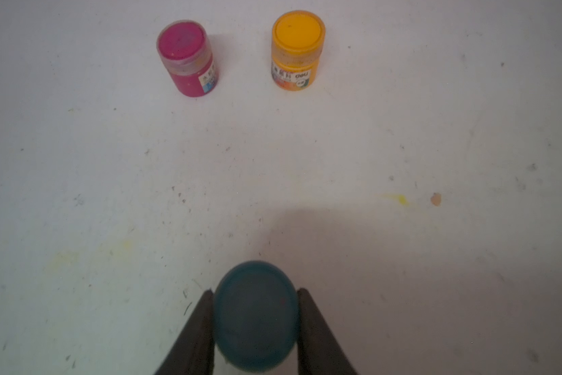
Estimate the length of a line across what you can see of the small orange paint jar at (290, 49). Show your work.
Real size: about 3.0 cm
Edges: (271, 49), (321, 51)
Size in the image = sqrt((321 - 271)^2 + (51 - 49)^2) = 50 px
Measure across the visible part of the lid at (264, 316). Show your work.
Real size: about 3.0 cm
Edges: (214, 316), (298, 316)
Size in the image = 298 - 214 = 84 px
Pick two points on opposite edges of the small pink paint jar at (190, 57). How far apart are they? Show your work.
Real size: about 3.0 cm
Edges: (166, 68), (210, 49)
Size in the image = sqrt((210 - 166)^2 + (68 - 49)^2) = 48 px
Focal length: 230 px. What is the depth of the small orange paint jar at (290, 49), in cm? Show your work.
Distance = focal length * real size / size in the image = 230 * 3.0 / 50 = 13.8 cm
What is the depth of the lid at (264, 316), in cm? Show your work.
Distance = focal length * real size / size in the image = 230 * 3.0 / 84 = 8.2 cm
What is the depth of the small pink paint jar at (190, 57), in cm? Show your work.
Distance = focal length * real size / size in the image = 230 * 3.0 / 48 = 14.4 cm
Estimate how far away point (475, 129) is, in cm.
14.6
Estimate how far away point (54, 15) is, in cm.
20.8
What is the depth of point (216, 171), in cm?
14.8
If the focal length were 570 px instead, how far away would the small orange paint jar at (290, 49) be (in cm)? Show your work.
Distance = focal length * real size / size in the image = 570 * 3.0 / 50 = 34.2 cm
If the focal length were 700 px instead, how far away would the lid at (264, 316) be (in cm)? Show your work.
Distance = focal length * real size / size in the image = 700 * 3.0 / 84 = 25.0 cm
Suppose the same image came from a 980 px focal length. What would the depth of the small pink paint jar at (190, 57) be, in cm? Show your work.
Distance = focal length * real size / size in the image = 980 * 3.0 / 48 = 61.2 cm
